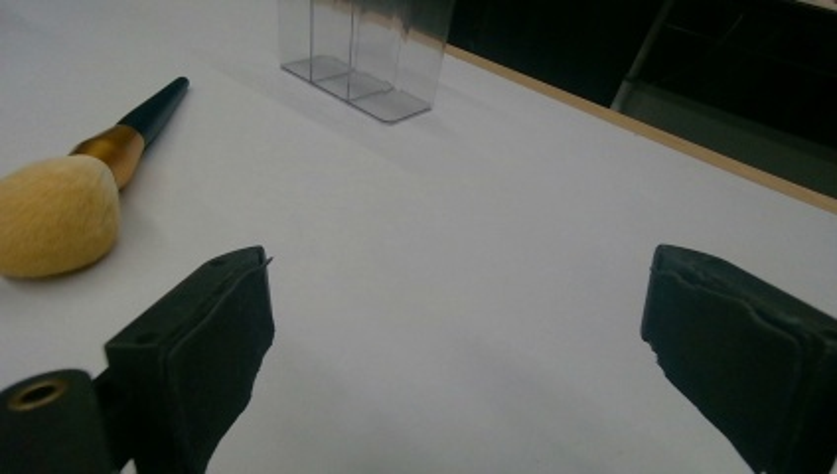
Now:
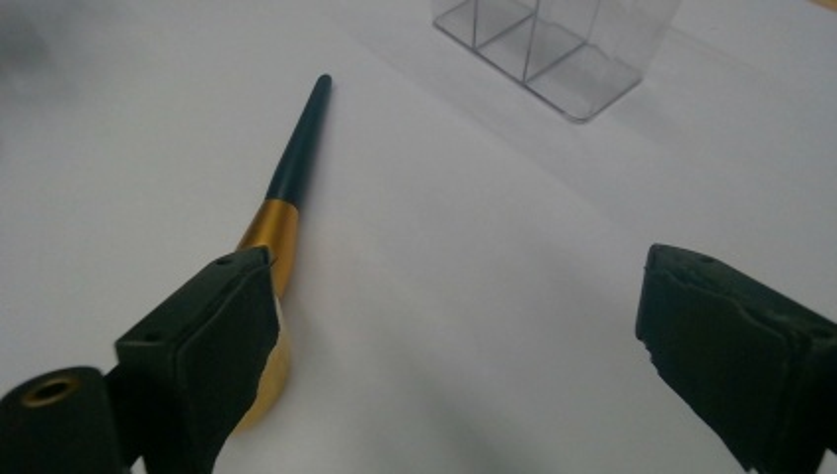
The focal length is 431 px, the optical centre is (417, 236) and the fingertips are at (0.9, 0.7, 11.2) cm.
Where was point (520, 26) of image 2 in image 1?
[345, 75]
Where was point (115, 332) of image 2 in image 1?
out of view
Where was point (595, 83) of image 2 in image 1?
[398, 105]
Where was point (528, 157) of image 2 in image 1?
[350, 139]
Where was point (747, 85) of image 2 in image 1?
[499, 120]
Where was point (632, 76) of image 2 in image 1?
[423, 105]
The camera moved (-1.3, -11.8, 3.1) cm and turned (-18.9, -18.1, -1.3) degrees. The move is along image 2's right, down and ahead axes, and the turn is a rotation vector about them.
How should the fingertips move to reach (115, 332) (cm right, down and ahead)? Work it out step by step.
Match in image 1: out of view, so can't triangulate
Depth ~ 18.8 cm
Right of the camera = (x - centre x) * depth / focal length = (115 - 417) * 18.8 / 431 = -13.2 cm
Down from the camera = (y - centre y) * depth / focal length = (332 - 236) * 18.8 / 431 = 4.2 cm
Offset = (right, down, depth) - fingertips = (-13.2, 4.2, 18.8) - (0.9, 0.7, 11.2) = (-14.1, 3.5, 7.6) cm
Between the fingers? no
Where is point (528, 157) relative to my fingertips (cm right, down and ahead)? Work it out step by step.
Match in image 1: (350, 139)
Lens distortion: small
Corrected for the turn = (350, 139) rotated by (18.9, 18.1, 1.3) degrees = (493, -31)
Parallax in y = -31 - 157 = -188 px
Pixels from centre = -31 - 236 = -267 px
Depth = (focal length * move down - pixels from centre * move ahead) / parallax = (431 * (-11.8) - (-267) * 3.1) / (-188) = (-5085.8 - (-827.7)) / (-188) = -4258.1 / (-188) = 22.6 cm
Right of the camera = (x - centre x) * depth / focal length = (528 - 417) * 22.6 / 431 = 5.8 cm
Down from the camera = (y - centre y) * depth / focal length = (157 - 236) * 22.6 / 431 = -4.1 cm
Offset = (right, down, depth) - fingertips = (5.8, -4.1, 22.6) - (0.9, 0.7, 11.2) = (4.9, -4.8, 11.4) cm
Between the fingers? no
